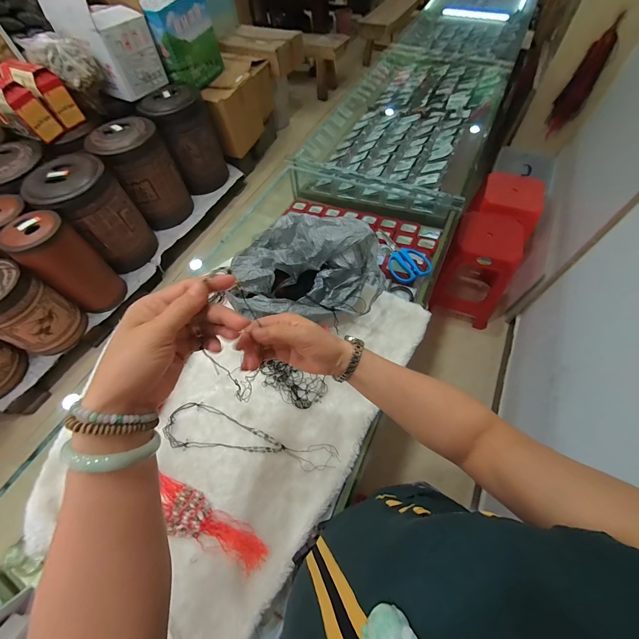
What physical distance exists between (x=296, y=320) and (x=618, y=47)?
1.905 meters

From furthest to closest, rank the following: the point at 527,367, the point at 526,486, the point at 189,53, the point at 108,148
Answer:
the point at 189,53 > the point at 108,148 > the point at 527,367 > the point at 526,486

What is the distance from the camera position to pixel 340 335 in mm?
620

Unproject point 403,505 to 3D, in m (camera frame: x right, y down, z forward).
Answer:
(0.102, 0.225, 0.351)

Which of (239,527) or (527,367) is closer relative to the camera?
(239,527)

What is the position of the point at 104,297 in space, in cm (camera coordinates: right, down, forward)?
(-121.8, -12.2, 164.8)

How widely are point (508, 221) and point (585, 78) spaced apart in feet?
2.451

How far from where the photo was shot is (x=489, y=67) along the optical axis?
4.223ft

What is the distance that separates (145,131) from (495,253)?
191.5 cm

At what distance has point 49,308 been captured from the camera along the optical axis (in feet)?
4.507

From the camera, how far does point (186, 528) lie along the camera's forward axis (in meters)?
0.458

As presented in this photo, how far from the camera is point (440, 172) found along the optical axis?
3.230 feet

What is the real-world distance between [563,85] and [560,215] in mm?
657

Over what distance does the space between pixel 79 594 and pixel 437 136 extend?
1382mm

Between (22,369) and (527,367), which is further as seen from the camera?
(22,369)

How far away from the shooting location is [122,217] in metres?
1.532

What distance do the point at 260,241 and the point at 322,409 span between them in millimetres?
379

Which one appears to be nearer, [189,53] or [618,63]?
[618,63]

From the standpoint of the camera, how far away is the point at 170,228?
187.4cm

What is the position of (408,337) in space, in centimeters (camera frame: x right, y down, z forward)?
(18.6, 3.8, 61.1)

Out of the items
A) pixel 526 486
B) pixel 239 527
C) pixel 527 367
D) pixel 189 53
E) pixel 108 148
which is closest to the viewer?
pixel 526 486

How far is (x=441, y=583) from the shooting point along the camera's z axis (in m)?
0.203

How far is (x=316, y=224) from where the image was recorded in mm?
598
